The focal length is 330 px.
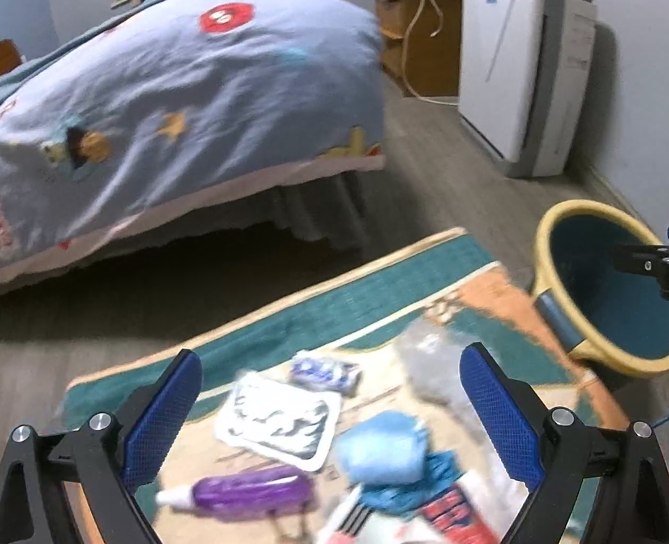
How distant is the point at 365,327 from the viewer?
308mm

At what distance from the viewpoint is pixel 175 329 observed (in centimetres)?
59.2

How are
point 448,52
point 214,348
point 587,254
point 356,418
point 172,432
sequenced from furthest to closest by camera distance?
point 448,52, point 587,254, point 214,348, point 356,418, point 172,432

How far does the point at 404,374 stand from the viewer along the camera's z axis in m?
0.275

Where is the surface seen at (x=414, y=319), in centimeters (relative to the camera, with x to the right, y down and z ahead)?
(7.7, 4.6, 30.8)

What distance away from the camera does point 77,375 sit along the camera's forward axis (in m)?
0.523

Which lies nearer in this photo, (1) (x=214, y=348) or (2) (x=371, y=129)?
(1) (x=214, y=348)

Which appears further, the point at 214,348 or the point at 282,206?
the point at 282,206

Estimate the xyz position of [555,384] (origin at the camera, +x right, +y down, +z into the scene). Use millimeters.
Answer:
(204, 106, 241)

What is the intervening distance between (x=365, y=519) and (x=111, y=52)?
64.3 centimetres

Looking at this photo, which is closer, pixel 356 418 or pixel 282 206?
pixel 356 418

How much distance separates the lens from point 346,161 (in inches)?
14.86

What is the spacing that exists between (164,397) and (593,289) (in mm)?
586

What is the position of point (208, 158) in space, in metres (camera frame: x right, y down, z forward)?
(-0.161, -0.143, 0.378)

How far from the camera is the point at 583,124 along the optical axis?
70.6 centimetres

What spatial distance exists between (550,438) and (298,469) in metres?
0.204

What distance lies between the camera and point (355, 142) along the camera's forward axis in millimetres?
365

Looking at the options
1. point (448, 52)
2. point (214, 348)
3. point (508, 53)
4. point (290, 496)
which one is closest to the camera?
point (290, 496)

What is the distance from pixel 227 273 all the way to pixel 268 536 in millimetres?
553

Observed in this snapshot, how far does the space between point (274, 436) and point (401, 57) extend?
53.94 inches

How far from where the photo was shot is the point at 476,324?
11.64 inches

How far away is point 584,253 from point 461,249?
0.239m

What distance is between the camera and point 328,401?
0.856ft
